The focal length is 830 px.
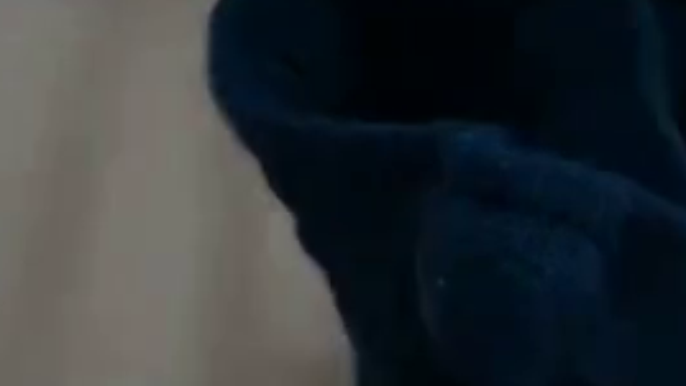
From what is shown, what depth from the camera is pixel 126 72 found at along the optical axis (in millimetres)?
462

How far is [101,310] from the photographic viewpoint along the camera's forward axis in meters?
0.37

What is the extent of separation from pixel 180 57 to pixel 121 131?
0.198 feet

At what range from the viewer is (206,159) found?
0.43 metres

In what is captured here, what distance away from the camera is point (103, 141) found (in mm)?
431

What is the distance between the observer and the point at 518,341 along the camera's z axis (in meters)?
0.09

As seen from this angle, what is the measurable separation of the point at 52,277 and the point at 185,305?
0.06 meters

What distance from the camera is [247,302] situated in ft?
1.25

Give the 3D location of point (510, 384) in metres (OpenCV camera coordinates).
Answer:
(0.018, 0.021, 0.087)

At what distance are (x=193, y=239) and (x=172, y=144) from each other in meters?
0.06

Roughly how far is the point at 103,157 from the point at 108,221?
4.0cm

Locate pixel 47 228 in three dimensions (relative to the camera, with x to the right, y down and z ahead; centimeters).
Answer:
(-13.8, 1.7, 39.9)

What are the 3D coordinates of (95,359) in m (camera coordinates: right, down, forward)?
(-0.105, 0.072, 0.359)

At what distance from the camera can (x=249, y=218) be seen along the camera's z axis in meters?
0.41

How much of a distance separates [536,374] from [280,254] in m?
0.32

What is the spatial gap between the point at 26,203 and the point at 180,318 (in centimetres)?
9.9

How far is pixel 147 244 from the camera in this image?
396 mm

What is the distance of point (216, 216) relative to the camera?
40.9 cm
